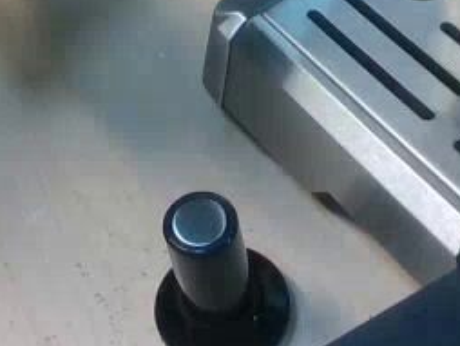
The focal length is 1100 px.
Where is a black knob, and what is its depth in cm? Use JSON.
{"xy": [223, 310], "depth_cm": 38.7}
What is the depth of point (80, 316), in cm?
42.3
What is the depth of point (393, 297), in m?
0.401
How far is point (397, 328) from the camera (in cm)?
22.9
